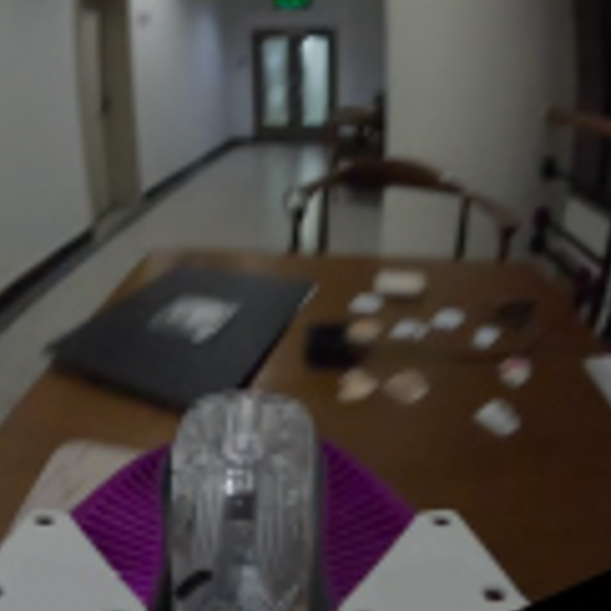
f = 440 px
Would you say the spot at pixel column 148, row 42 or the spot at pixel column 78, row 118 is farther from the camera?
the spot at pixel column 148, row 42

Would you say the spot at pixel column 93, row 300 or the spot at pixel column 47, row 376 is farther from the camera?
the spot at pixel column 93, row 300

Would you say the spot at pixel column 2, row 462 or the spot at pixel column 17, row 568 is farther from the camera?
the spot at pixel column 2, row 462

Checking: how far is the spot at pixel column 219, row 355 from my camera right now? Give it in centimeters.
46.4 centimeters

